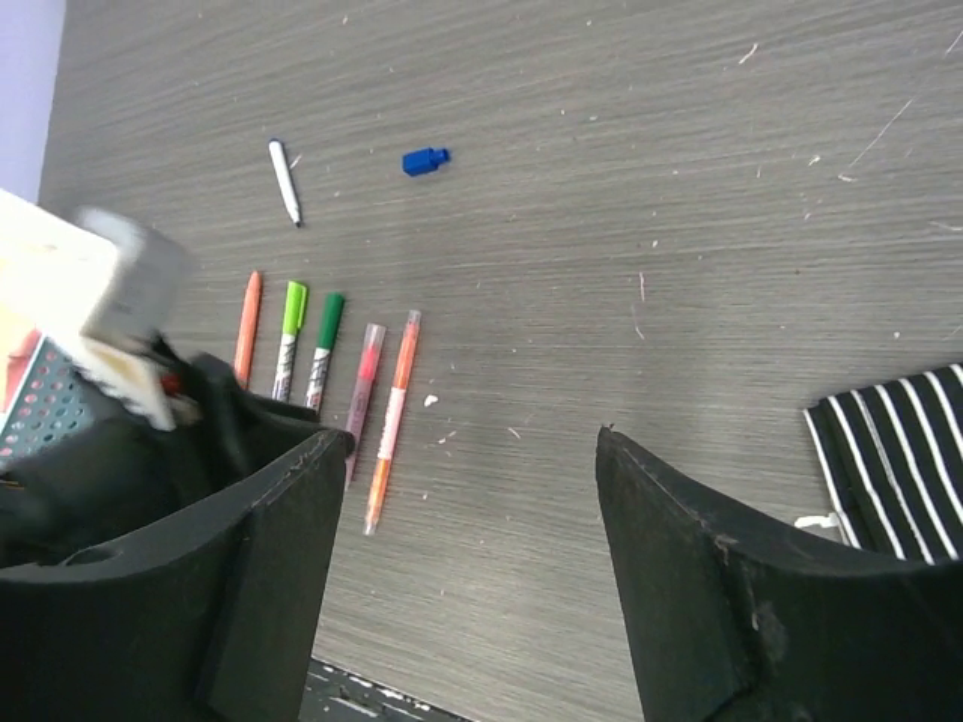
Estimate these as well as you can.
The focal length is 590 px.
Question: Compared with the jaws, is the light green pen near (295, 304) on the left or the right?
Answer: left

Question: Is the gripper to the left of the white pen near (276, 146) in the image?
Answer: no

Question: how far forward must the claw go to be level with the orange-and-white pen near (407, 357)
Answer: 18.0 cm

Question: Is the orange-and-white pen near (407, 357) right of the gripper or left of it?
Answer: left

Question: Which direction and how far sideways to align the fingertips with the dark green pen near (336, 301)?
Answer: left by 9.8 cm

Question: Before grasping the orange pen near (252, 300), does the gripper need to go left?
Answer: yes

